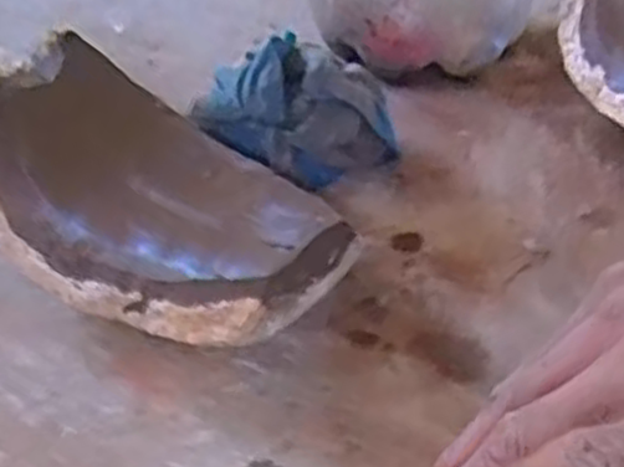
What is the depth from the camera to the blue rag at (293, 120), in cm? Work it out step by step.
Opposite edges: (221, 67), (390, 164)
True span across the line of sight ≈ 17.5 cm
Span in pixels = sqrt((390 - 221)^2 + (164 - 67)^2) = 195 px
Focal length ≈ 880 px
Depth = focal length * true span / span in pixels = 880 * 17.5 / 195 = 79.0 cm
